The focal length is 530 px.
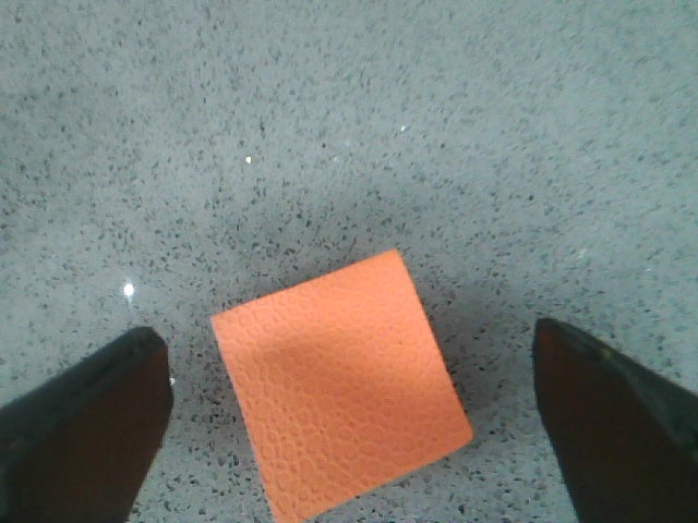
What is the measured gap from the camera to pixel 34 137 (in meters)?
0.23

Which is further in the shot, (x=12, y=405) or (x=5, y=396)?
(x=5, y=396)

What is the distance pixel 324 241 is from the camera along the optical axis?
0.743 feet

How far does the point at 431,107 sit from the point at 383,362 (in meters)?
0.14

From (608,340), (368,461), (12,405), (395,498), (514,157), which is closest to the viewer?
(12,405)

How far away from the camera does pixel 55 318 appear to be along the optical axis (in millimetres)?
210

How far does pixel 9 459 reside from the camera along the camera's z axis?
0.06m

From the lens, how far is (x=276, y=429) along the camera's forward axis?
0.14 meters

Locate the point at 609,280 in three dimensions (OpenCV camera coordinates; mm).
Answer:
(110, 18, 228)

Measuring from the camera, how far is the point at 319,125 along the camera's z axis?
0.24 metres

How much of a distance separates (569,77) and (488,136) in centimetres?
5.5

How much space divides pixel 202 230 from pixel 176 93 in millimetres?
69

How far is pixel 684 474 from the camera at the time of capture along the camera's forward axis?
0.07 metres

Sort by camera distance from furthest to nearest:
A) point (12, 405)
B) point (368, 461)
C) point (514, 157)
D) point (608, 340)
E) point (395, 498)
point (514, 157)
point (608, 340)
point (395, 498)
point (368, 461)
point (12, 405)

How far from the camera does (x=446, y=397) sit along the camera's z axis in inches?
5.84

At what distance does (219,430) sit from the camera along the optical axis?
0.656ft

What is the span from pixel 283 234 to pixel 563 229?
12.2 centimetres

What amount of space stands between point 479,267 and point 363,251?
49 millimetres

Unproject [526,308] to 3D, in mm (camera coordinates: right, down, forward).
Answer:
(73, 30, 222)

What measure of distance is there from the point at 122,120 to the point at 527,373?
0.20 metres

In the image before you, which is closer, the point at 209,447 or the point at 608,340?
the point at 209,447

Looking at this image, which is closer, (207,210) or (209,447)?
(209,447)

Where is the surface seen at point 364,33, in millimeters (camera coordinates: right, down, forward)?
(7, -100, 264)
